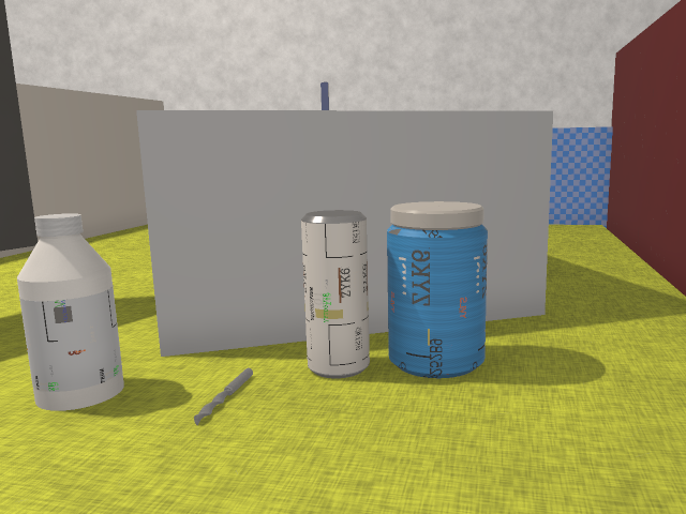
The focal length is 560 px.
Prompt: Compare the depth of the point at (541, 244) and the can near (336, 292). Which is farther?
Response: the point at (541, 244)

Prompt: the bottle near (69, 318) further than 0.9 m from cam
Reply YES or NO.
Response: NO

Prompt: Which one's nearer, the point at (619, 101) or the jar near (436, 288)?
Response: the jar near (436, 288)

